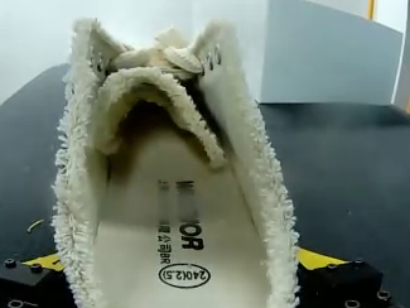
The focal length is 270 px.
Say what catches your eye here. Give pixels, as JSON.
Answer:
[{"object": "tongue", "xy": [149, 89]}, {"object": "cream insole", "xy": [179, 236]}]

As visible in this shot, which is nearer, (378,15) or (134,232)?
(134,232)

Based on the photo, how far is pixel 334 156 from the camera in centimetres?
22.2

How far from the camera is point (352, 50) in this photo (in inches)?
12.82

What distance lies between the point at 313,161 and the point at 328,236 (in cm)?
8.8

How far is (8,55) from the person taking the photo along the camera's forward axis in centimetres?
117.1

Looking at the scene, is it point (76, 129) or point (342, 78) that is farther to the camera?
point (342, 78)

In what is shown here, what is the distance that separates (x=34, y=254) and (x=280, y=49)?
0.319 meters

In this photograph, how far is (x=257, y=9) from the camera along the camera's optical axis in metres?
0.295

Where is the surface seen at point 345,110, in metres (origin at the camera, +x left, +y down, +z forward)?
(-0.200, -0.062, 0.340)

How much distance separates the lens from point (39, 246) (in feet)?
0.377

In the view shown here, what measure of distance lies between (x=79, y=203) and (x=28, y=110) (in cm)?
29.3

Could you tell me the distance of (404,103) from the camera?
5.496ft

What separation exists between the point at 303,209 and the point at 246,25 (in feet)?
0.880

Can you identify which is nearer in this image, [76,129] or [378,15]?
[76,129]

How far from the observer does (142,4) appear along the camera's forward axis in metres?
1.243

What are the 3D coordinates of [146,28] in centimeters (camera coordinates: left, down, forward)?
(30.6, -68.4, 131.1)

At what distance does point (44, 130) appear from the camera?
0.779ft
